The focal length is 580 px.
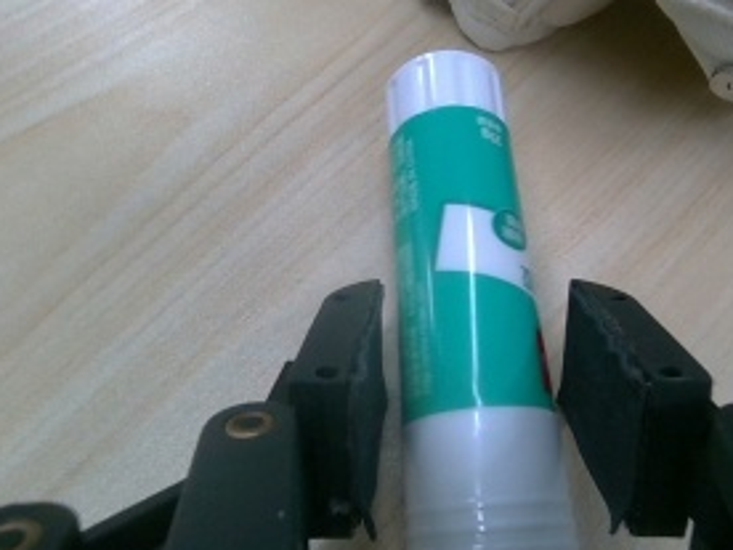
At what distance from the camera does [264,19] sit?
0.153 meters

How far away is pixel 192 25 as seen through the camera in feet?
0.501

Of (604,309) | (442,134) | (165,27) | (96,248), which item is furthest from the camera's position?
(165,27)

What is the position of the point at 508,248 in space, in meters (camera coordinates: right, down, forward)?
(0.023, -0.004, 0.093)

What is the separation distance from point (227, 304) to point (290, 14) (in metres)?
0.082

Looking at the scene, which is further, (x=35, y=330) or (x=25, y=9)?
(x=25, y=9)

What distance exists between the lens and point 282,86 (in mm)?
144

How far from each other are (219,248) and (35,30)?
80 mm

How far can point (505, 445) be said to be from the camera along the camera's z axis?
79mm

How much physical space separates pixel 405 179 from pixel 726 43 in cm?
6.5

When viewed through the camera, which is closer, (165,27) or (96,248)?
(96,248)

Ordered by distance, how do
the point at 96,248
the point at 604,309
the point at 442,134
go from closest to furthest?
the point at 604,309 < the point at 442,134 < the point at 96,248

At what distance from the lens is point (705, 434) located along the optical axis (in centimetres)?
6.5

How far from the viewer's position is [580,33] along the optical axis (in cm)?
15.0

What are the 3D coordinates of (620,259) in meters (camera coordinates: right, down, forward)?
(0.056, -0.003, 0.122)

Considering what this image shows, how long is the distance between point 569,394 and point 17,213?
0.389 feet

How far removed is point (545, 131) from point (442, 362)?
2.99 inches

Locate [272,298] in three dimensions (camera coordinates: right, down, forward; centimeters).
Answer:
(-1.9, 0.5, 12.0)

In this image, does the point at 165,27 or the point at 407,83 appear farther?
the point at 165,27

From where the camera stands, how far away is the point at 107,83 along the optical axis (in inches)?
5.71

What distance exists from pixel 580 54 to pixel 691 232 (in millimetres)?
56

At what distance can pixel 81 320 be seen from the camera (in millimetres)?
119

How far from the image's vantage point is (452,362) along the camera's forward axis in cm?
8.5
